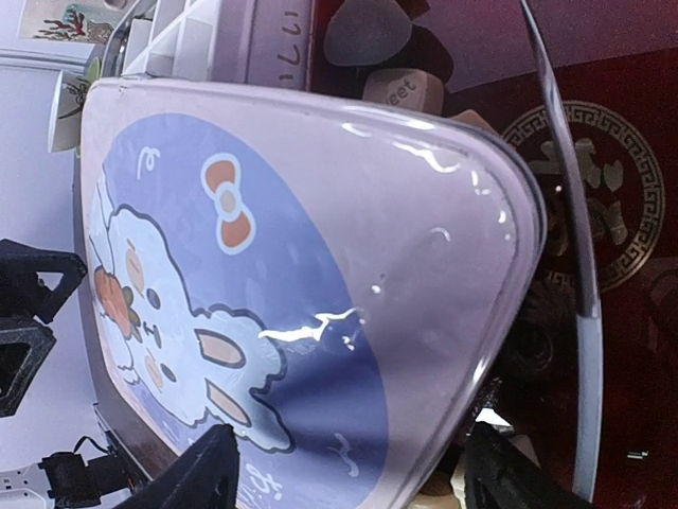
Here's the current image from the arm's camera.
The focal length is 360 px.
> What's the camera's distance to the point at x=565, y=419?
About 0.087 m.
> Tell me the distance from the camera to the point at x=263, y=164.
About 0.074 m.
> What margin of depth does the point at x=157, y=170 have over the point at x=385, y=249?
About 0.031 m.
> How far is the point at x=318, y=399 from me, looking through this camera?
About 0.081 m.
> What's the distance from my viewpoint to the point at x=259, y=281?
About 0.082 m.
